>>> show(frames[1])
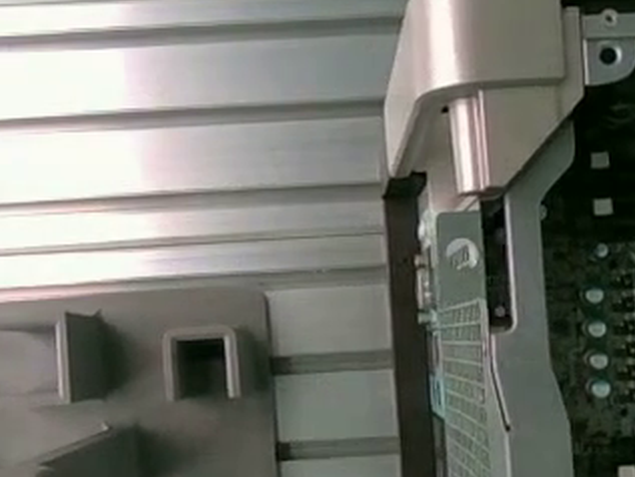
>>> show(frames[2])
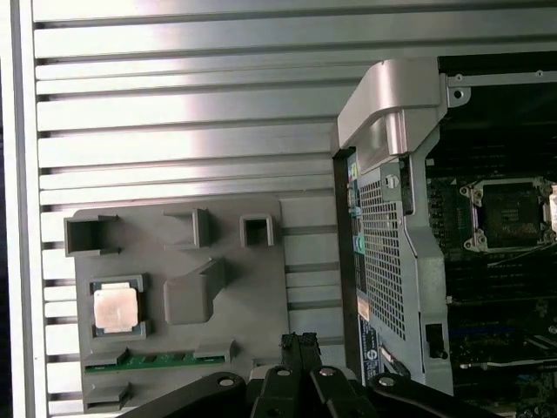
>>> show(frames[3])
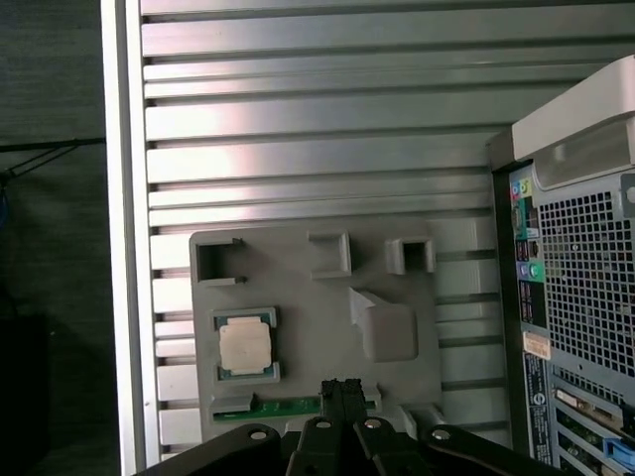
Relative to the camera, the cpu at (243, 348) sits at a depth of 33.7cm.
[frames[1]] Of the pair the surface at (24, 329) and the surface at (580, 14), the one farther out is the surface at (24, 329).
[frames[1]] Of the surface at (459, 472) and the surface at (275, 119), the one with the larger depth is the surface at (275, 119).
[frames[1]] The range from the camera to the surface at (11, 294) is 37.5cm.
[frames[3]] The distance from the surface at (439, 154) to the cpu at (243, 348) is 24.9cm.
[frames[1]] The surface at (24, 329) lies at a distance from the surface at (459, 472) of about 19.5cm.
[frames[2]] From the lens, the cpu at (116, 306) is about 34.3cm away.
